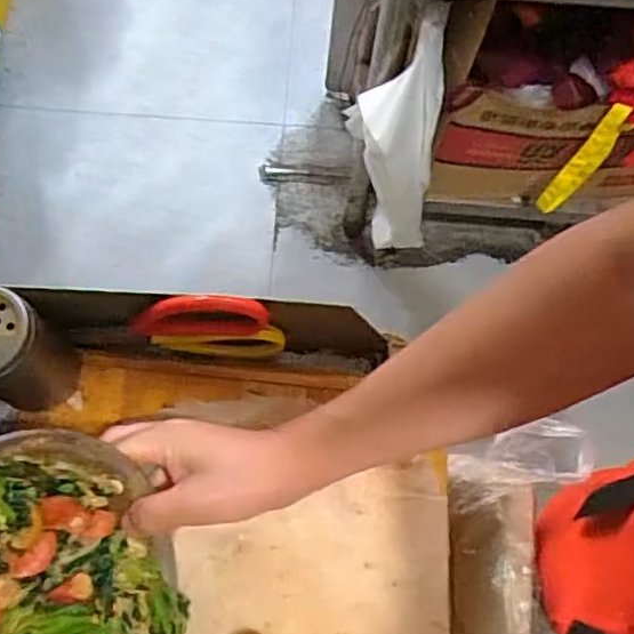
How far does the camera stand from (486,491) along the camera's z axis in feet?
2.24

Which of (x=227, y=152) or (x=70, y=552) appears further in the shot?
(x=227, y=152)

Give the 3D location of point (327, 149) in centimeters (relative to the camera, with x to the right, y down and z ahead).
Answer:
(2.3, -37.5, 152.8)

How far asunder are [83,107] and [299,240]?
55.2 centimetres

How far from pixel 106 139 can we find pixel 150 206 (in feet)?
0.59

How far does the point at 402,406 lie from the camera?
15.72 inches

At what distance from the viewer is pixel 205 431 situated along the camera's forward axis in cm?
43.6

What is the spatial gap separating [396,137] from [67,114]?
811mm

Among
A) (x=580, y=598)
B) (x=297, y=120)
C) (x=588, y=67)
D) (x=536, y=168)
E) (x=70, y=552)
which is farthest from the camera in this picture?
(x=297, y=120)

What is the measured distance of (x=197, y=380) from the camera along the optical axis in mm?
549

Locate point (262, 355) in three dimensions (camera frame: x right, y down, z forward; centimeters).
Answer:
(-4.6, 3.2, 57.4)

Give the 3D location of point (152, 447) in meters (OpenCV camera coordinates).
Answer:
(-0.101, 0.080, 0.424)

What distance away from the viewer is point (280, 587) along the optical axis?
1.634 ft

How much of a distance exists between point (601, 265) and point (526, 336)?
52mm

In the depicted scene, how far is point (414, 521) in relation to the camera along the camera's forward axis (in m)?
0.52

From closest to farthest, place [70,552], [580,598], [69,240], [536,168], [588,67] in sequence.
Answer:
[70,552], [580,598], [588,67], [536,168], [69,240]

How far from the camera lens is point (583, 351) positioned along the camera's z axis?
36.3 cm

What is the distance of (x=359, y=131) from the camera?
1.07m

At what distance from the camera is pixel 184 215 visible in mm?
1436

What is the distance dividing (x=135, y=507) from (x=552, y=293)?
0.28 meters

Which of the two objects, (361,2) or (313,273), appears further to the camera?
(313,273)

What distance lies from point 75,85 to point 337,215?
0.64m
